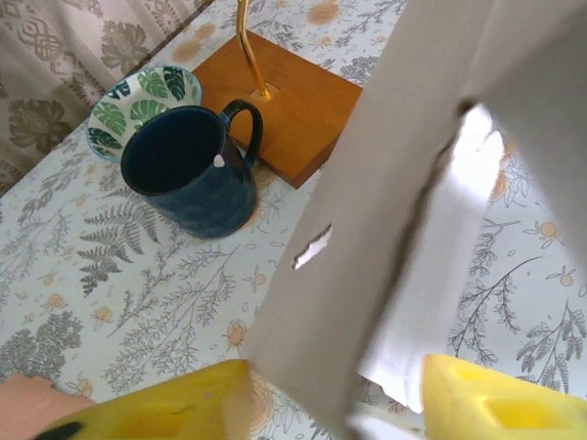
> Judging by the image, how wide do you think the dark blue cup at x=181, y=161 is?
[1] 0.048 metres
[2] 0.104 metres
2
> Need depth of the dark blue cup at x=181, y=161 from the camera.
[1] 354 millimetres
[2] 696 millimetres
1
